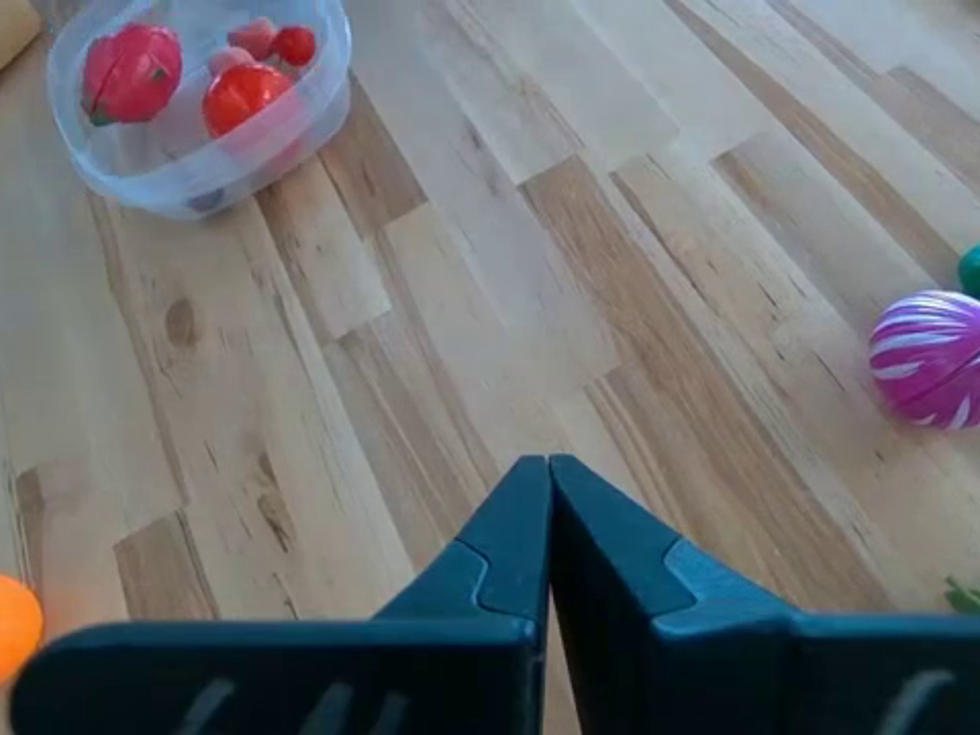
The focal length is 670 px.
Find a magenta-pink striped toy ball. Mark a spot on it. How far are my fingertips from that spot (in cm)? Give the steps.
Where the fingertips would meet: at (548, 484), depth ≈ 10.9 cm
Magenta-pink striped toy ball: at (948, 348), depth ≈ 24.5 cm
Forward = object depth − fingertip depth = 24.5 − 10.9 = 13.6 cm
Right of the fingertips ≈ 16.3 cm
Down from the fingertips ≈ -2.7 cm
Distance = √(forward² + right² + down²) = √(13.6² + 16.3² + (-2.7)²) = 21.4 cm
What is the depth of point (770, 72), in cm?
35.3
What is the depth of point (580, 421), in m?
0.302
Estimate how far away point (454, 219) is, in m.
0.357
